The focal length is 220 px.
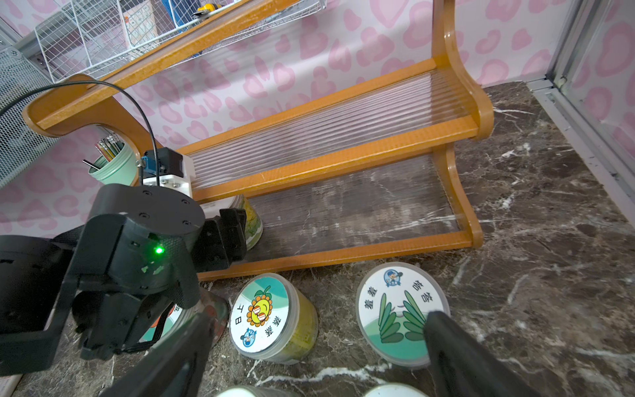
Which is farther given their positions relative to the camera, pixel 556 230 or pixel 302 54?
pixel 302 54

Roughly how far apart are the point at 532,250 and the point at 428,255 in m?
0.12

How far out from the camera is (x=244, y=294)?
277 mm

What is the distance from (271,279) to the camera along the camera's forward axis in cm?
27.8

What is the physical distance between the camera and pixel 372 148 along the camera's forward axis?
244 mm

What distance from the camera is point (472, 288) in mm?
273

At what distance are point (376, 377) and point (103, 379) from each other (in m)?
0.46

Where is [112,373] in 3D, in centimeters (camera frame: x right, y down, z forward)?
(-34.8, 27.8, 38.0)

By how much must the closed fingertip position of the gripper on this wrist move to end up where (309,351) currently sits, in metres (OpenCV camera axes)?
(-0.008, 0.138, 0.199)

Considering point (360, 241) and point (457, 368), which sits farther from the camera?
point (360, 241)

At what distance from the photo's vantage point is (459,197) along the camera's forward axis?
30.1cm

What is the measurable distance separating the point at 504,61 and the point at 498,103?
0.349 feet

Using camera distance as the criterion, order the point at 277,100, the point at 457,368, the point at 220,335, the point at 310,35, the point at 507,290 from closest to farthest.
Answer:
the point at 457,368
the point at 507,290
the point at 220,335
the point at 310,35
the point at 277,100

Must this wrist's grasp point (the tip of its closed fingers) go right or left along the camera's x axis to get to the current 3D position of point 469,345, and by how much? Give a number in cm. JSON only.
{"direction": "right", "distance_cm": 4.9}

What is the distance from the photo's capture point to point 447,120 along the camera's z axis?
0.23m

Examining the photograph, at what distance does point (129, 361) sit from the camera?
0.38 metres

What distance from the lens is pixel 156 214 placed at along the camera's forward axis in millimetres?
168

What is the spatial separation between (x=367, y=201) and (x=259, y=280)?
0.22 meters

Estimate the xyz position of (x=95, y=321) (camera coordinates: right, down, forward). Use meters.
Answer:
(-0.166, 0.086, 0.168)

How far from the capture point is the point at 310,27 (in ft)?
1.53

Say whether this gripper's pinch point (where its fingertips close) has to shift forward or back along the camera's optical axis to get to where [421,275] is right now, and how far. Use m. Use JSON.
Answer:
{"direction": "forward", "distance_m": 0.127}

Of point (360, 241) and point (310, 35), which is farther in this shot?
point (310, 35)

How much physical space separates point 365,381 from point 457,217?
23.4 centimetres

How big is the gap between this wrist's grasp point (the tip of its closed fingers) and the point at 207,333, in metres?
0.05

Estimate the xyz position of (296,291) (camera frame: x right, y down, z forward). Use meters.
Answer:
(-0.023, 0.105, 0.273)

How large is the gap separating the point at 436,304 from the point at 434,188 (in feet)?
0.70

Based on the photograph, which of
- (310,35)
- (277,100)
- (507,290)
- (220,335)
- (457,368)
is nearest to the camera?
(457,368)
